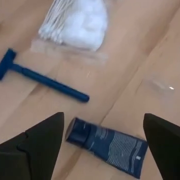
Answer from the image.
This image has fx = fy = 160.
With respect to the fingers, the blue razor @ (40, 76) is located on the left.
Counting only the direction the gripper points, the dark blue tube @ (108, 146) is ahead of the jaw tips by 2 inches.
